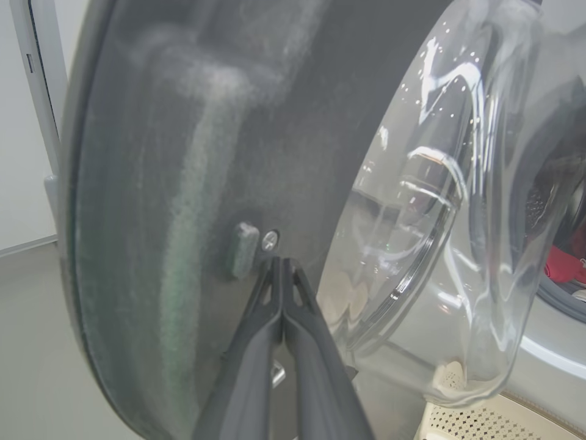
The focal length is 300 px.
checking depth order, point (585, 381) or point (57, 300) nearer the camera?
The closer one is point (585, 381).
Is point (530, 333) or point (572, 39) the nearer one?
Closer: point (572, 39)
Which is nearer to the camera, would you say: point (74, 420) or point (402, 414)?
Going with point (74, 420).
